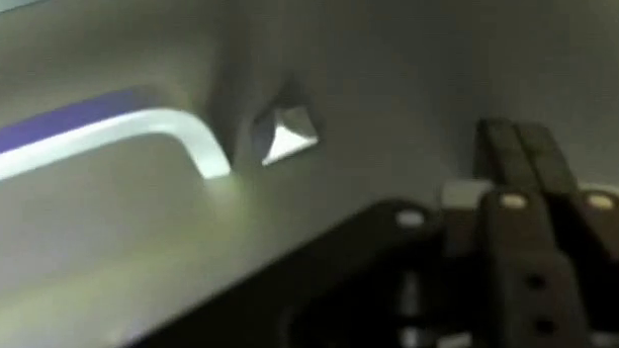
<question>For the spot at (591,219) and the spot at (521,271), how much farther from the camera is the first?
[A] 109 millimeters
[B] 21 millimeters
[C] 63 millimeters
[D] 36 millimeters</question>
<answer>B</answer>
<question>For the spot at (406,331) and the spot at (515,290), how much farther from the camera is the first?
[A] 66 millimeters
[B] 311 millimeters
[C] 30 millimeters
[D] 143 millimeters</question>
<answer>C</answer>
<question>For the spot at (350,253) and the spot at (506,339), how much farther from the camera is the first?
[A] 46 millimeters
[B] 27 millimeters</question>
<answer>B</answer>
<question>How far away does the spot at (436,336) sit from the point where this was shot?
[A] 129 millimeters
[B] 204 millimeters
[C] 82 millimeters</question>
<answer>A</answer>
